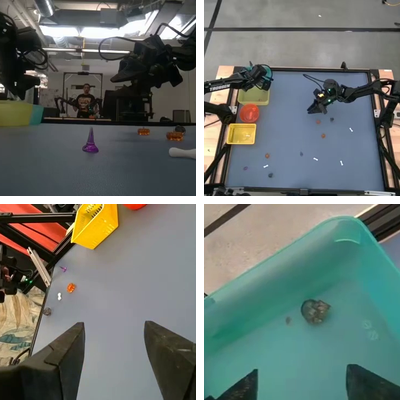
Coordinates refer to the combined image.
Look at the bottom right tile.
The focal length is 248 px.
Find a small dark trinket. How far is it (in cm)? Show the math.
Position in the image: (315, 310)
Edge pixels: (300, 307), (327, 315)
Size in the image = sqrt((327 - 300)^2 + (315 - 307)^2) = 28 px
Actual size ≈ 2.2 cm
Distance from the camera = focal length * actual size / size in the image = 248 * 2.2 / 28 = 19.5 cm
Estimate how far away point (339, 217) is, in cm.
14.5
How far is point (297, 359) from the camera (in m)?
0.20
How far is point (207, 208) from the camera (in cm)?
147.9
